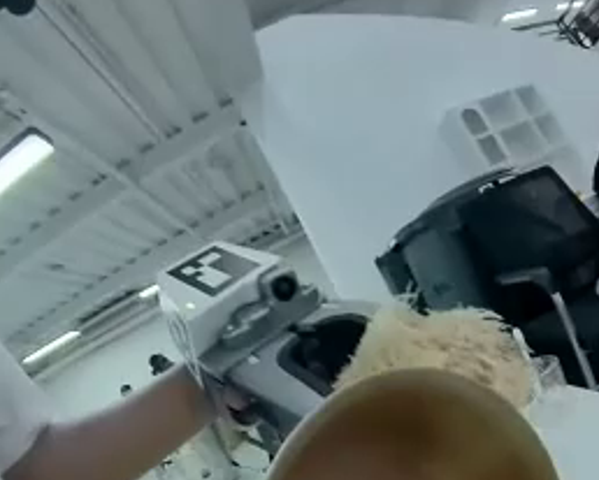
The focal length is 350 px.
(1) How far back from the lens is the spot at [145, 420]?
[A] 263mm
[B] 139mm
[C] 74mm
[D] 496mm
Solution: [A]
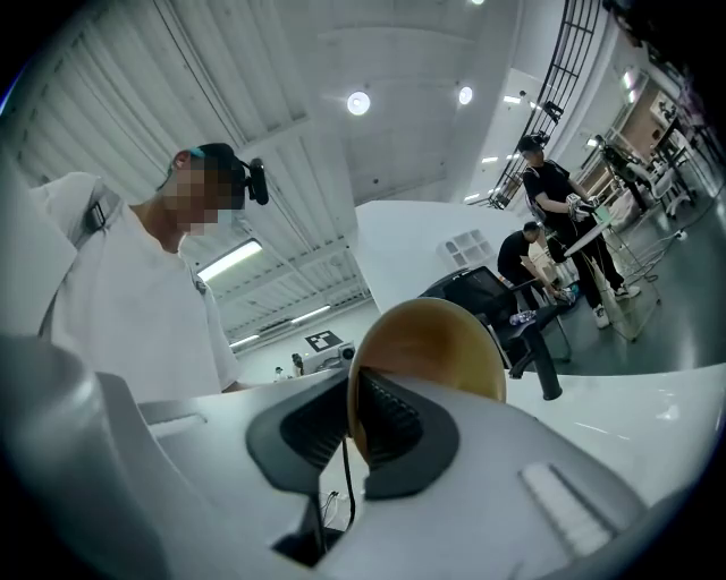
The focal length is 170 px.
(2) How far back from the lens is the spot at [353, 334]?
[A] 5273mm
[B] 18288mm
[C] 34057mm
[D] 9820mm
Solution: [A]
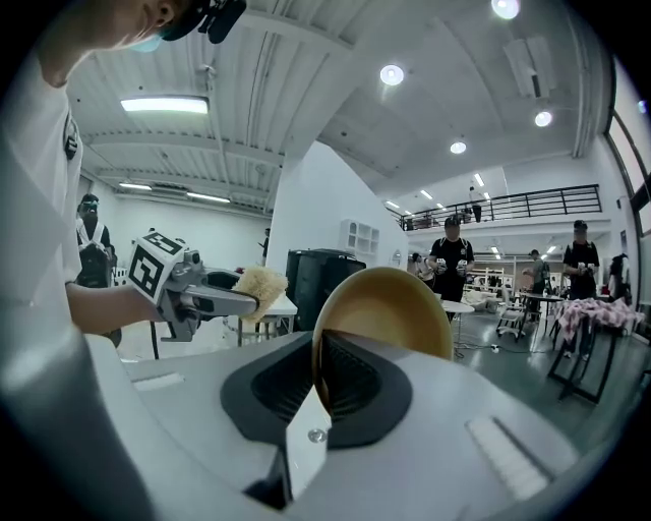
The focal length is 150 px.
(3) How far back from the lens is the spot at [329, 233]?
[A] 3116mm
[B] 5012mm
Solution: [A]
